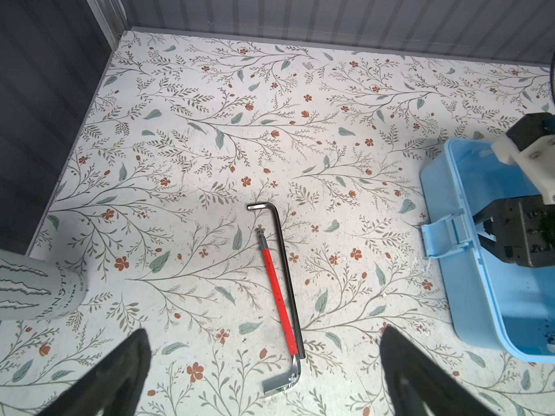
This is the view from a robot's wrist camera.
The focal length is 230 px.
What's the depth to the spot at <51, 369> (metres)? 0.256 m.
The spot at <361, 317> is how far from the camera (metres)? 0.318 m.
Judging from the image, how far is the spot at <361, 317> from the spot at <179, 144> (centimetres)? 37.5 cm.
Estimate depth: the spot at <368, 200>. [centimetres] 38.9 cm.
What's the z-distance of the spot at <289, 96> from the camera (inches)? 18.1 in.
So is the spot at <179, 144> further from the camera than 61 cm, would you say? Nope.
